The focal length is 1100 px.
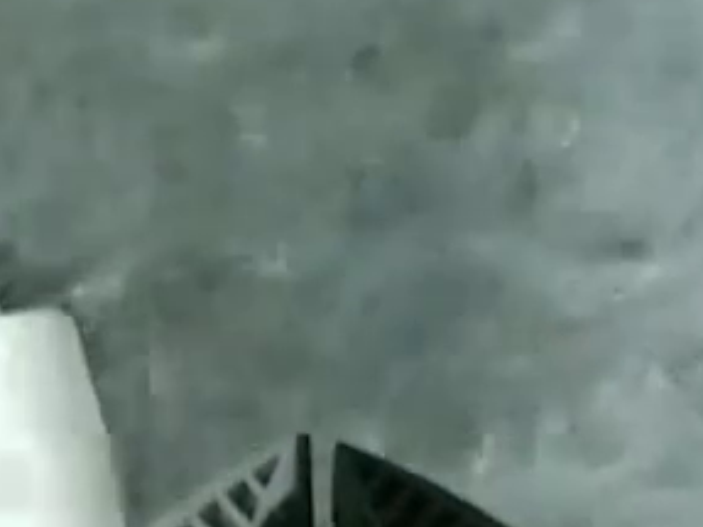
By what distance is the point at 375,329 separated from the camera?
141 millimetres

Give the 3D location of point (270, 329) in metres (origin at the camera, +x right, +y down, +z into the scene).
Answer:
(-0.010, 0.008, 0.142)

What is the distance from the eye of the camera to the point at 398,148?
0.138m

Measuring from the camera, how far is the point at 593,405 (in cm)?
14.0

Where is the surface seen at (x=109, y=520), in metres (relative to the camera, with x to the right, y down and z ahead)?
(-0.030, 0.032, 0.137)

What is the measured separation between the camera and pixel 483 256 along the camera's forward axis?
13.9 centimetres

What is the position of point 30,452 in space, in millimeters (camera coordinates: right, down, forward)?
(-38, 22, 132)

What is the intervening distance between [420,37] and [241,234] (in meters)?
0.033

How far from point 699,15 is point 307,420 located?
71mm

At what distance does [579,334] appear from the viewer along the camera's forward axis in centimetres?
13.9

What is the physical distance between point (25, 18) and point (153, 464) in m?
0.058

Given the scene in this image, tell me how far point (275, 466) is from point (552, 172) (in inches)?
1.96

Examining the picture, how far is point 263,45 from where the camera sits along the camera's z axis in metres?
0.137

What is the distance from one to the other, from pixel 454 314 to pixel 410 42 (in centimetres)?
3.4

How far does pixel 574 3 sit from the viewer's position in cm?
13.4

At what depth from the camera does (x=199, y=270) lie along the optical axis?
0.142m

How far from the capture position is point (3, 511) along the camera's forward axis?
0.429 feet
